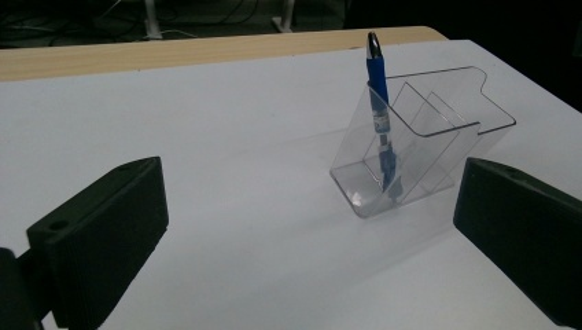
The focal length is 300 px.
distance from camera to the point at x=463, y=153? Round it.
roughly 24 centimeters
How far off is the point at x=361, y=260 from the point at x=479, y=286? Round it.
roughly 10 centimeters
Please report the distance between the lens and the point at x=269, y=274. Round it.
roughly 21 centimeters
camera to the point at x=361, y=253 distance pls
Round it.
roughly 24 centimeters
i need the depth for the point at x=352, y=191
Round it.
roughly 28 centimeters
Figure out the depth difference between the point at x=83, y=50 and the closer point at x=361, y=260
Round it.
roughly 14 centimeters
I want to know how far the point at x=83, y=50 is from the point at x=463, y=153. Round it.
roughly 45 centimeters
